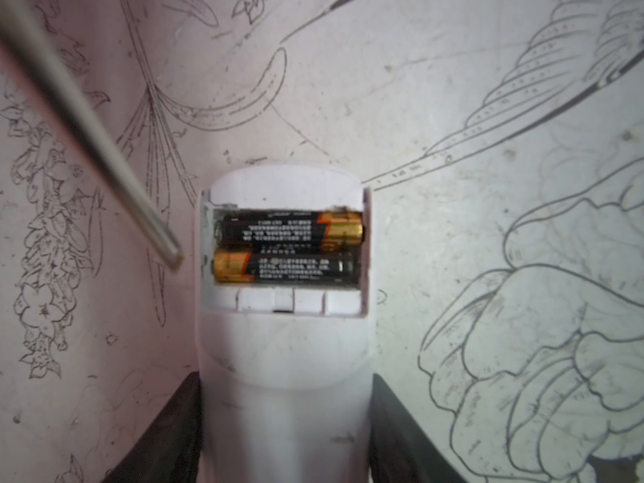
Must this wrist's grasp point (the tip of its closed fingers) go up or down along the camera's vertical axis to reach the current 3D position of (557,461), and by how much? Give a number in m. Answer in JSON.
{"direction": "down", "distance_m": 0.020}

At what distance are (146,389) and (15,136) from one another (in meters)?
0.106

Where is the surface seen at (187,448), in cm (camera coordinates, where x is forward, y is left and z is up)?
(7.4, 3.9, -5.5)

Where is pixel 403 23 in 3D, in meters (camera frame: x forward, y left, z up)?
(0.094, -0.027, 0.068)

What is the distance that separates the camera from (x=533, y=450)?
10.5 centimetres

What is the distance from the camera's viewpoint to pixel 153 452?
2.30 inches

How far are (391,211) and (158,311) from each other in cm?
9.3

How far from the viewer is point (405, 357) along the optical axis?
0.101 meters

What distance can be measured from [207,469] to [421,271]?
94mm

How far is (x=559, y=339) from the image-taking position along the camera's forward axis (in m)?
0.103

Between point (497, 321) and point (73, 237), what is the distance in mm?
157

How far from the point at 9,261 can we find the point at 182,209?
76 millimetres

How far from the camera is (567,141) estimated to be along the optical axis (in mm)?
99

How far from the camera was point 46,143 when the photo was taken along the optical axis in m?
0.090

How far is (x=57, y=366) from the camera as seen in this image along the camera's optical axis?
0.314 ft

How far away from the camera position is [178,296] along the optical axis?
9.6cm

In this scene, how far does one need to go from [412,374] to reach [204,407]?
0.236 ft

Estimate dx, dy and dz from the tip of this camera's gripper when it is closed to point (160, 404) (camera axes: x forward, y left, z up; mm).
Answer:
(5, 48, -10)

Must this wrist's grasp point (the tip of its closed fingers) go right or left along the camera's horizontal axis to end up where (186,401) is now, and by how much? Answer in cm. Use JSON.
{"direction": "left", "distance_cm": 2.5}

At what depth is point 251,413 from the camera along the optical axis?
0.275 feet

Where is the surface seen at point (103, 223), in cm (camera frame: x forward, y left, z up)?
(9.3, 8.4, 0.6)

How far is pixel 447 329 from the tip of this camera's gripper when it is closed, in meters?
0.061
